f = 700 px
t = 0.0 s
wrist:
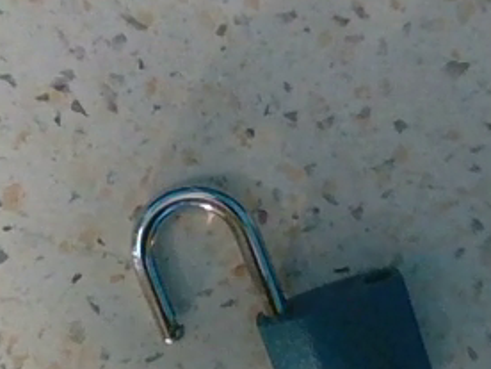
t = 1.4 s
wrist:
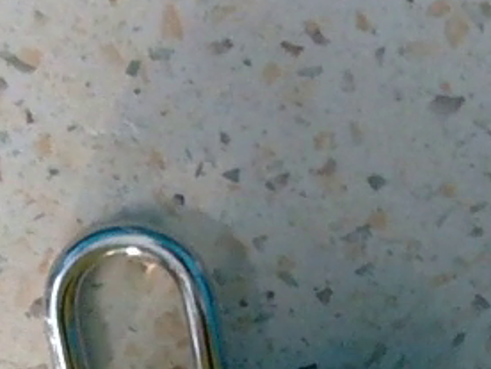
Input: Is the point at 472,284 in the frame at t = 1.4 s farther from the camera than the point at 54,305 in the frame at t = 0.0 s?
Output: no
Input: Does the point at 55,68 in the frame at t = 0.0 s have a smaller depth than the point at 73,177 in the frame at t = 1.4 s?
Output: no
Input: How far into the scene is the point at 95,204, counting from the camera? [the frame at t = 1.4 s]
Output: 8.5cm
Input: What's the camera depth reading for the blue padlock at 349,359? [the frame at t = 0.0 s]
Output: 10.7cm
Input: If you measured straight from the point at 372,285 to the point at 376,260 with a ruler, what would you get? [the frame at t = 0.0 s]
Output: 1.0cm
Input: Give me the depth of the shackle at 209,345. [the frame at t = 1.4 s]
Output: 8.5cm
